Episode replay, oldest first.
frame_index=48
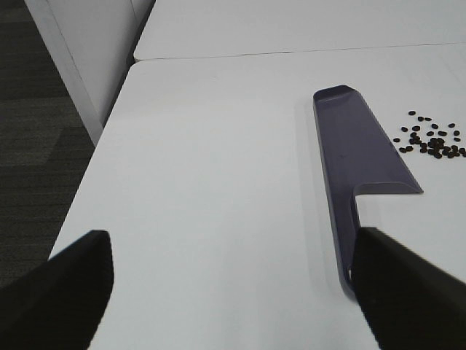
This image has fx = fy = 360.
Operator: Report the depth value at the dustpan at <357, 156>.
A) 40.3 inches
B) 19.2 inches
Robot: B)
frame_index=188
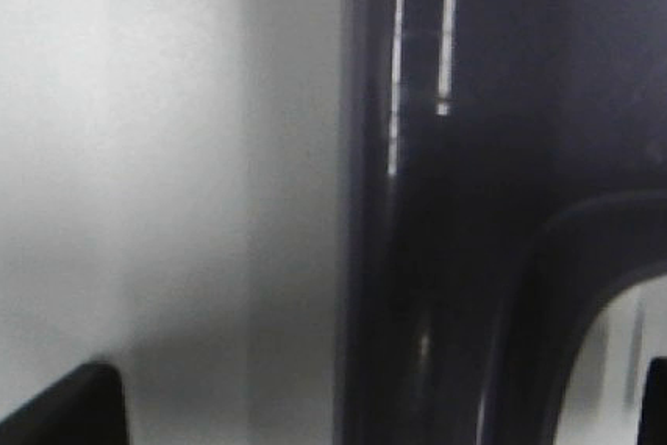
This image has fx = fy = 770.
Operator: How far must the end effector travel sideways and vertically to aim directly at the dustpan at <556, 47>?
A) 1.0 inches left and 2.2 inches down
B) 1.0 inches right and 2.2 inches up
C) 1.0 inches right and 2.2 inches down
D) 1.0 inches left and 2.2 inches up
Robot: B)
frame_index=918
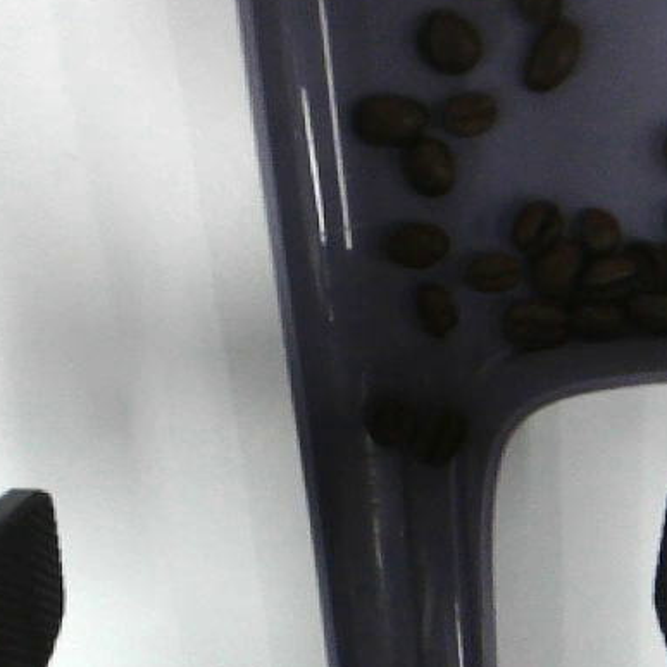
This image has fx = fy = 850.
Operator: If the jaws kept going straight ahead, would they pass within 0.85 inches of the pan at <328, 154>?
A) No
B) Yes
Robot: A)
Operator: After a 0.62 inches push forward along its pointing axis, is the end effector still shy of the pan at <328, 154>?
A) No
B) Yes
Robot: B)
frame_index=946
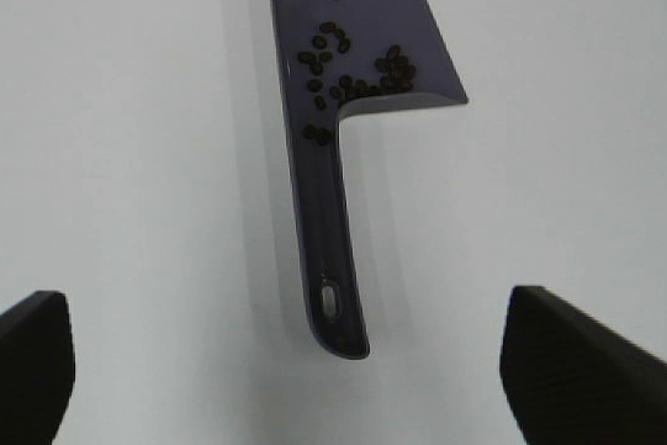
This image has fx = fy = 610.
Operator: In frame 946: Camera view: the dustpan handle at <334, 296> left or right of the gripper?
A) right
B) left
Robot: A)
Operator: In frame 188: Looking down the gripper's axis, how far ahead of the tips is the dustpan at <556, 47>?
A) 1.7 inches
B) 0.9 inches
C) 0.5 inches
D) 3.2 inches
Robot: C)
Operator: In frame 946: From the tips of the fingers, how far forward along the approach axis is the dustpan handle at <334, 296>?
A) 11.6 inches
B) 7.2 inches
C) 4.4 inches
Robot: B)
